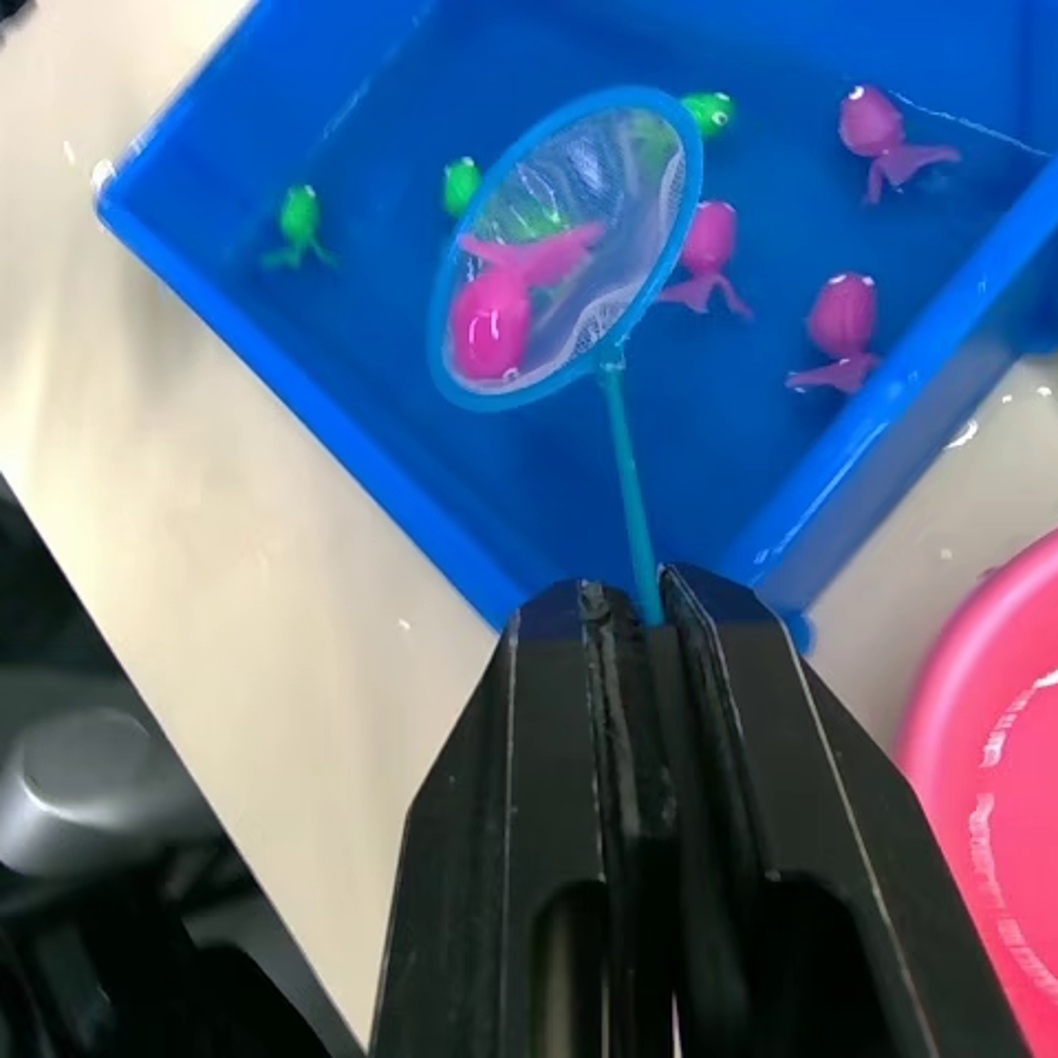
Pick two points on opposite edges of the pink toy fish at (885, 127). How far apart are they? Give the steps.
Physical size ≈ 2.8 cm
Opposite edges: (864, 87), (911, 174)
Size in the image = √((911 − 864)² + (174 − 87)²) = 99 px
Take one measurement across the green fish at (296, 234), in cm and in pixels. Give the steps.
Physical size ≈ 3.1 cm
Opposite edges: (295, 188), (298, 265)
Size in the image = √((298 − 295)² + (265 − 188)²) = 77 px
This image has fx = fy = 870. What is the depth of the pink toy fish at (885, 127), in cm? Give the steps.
Distance = focal length × physical size ÷ size in the image = 870 × 2.8 ÷ 99 = 24.6 cm
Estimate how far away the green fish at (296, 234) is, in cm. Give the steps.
Distance = focal length × physical size ÷ size in the image = 870 × 3.1 ÷ 77 = 35.0 cm
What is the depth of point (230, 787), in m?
0.30
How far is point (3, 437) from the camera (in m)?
0.44
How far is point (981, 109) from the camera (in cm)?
22.7
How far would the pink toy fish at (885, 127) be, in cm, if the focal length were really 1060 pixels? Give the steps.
Distance = focal length × physical size ÷ size in the image = 1060 × 2.8 ÷ 99 = 30.0 cm
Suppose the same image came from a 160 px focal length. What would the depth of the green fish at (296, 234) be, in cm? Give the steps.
Distance = focal length × physical size ÷ size in the image = 160 × 3.1 ÷ 77 = 6.4 cm
